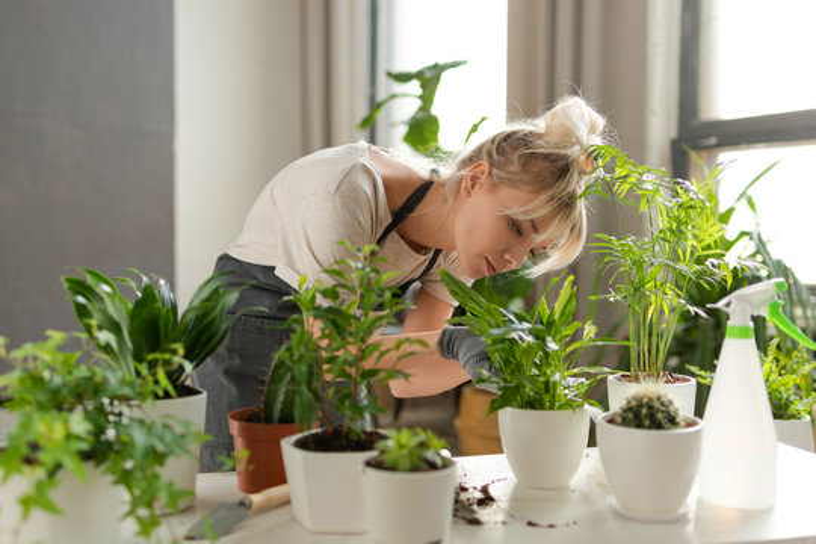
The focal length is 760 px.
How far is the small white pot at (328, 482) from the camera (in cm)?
79.7
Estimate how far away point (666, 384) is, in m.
1.08
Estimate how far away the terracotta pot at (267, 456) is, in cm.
91.1
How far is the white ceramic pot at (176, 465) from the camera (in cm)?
84.0
